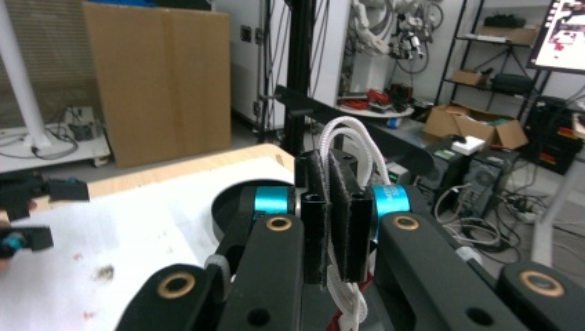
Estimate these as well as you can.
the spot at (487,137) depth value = 2.19m
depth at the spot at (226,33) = 1.87m
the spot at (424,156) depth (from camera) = 0.26m
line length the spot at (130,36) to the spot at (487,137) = 2.43m
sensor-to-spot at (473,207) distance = 1.56m
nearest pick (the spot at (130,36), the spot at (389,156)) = The spot at (389,156)
